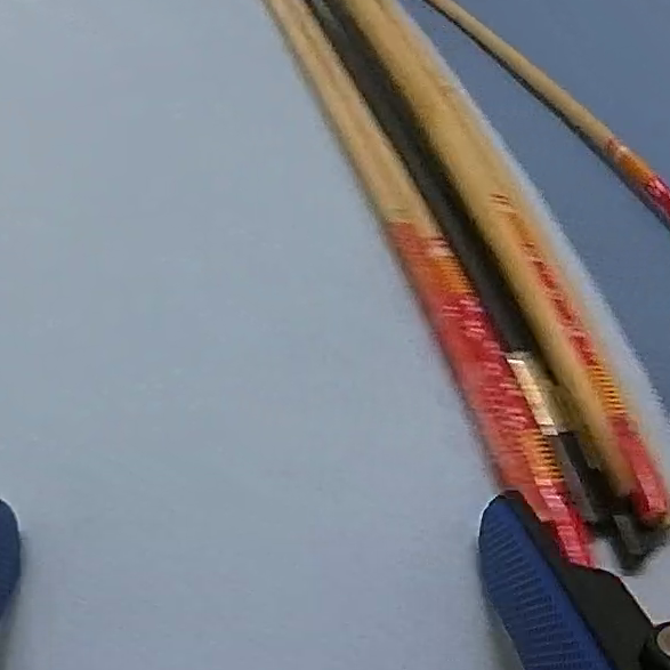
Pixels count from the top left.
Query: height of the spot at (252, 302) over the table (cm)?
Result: 0.0
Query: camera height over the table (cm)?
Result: 11.9
